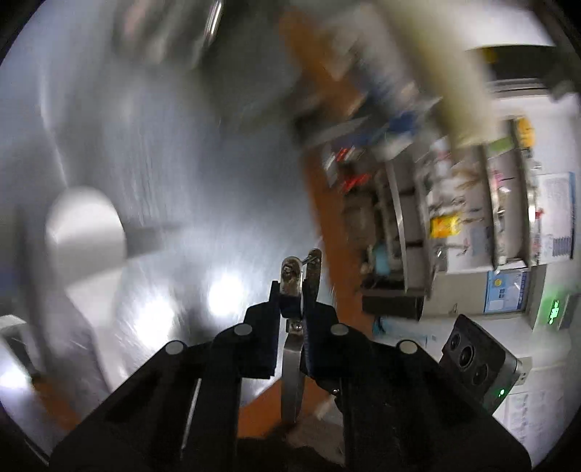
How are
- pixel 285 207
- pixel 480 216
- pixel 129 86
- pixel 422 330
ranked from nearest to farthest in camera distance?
1. pixel 129 86
2. pixel 285 207
3. pixel 480 216
4. pixel 422 330

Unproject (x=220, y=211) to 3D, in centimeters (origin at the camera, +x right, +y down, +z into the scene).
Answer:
(-6.8, -2.2, 21.4)

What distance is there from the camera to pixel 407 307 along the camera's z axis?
1.926 m

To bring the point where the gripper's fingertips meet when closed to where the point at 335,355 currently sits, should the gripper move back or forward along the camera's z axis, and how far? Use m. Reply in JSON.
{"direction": "back", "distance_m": 0.064}

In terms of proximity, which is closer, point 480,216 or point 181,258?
point 181,258

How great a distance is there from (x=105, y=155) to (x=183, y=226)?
9.9 cm

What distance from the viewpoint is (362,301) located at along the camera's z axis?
7.029ft

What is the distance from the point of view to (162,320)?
0.158 metres

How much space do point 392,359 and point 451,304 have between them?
2983 mm

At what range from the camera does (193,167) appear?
0.193 metres

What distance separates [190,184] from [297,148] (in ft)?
0.585

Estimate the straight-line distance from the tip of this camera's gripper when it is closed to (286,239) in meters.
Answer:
0.152

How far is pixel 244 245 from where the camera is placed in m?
0.232

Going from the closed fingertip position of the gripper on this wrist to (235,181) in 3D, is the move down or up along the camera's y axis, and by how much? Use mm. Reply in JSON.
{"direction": "up", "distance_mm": 90}

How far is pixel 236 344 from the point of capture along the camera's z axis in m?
0.069

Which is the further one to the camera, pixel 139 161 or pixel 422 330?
pixel 422 330

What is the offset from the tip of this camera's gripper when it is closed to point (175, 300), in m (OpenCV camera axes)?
(-0.100, 0.023, 0.040)

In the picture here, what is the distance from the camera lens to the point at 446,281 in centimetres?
208.9

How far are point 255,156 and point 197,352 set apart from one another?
0.228 m

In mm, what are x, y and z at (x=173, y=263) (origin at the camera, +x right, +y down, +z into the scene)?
(-101, 26, 174)

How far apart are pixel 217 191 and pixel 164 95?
0.391ft

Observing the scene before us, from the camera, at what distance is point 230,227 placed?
0.725 feet

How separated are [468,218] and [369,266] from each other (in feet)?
3.837

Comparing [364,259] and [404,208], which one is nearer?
[404,208]

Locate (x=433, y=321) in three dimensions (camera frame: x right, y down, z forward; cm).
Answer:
(182.0, 111.7, 226.1)

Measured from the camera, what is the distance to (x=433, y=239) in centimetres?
185.4

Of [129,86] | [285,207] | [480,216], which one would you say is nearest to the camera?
[129,86]
